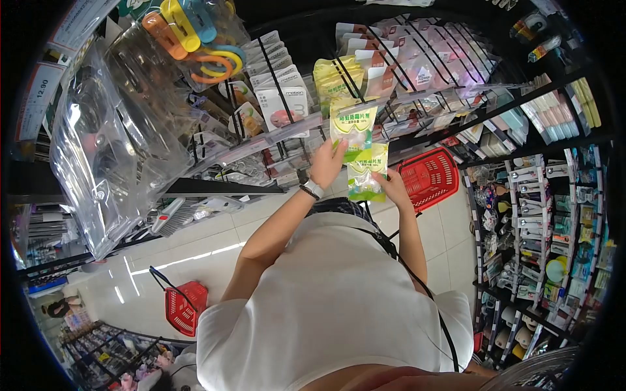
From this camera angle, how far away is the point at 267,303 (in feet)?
0.679

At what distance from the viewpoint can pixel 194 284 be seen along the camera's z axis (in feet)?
4.898

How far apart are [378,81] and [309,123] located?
0.223 m

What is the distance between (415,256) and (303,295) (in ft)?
1.095

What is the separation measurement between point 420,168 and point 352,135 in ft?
4.415

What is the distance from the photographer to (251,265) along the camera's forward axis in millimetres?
344

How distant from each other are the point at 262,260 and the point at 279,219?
0.089 m

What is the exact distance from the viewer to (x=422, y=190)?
1462mm

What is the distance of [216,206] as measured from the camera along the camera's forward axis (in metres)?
0.887

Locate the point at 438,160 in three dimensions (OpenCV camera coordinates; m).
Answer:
(0.909, -0.250, 1.284)

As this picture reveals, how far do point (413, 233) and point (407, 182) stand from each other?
1.150 meters

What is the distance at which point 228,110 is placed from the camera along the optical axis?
1.565 ft

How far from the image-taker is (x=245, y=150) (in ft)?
1.128

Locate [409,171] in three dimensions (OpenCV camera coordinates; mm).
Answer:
(756, -181, 1495)

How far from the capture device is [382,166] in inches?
19.87

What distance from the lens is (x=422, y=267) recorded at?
0.419m

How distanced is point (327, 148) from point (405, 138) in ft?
3.730

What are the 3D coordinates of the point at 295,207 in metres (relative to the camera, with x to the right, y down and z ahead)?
(-0.042, 0.029, 0.409)
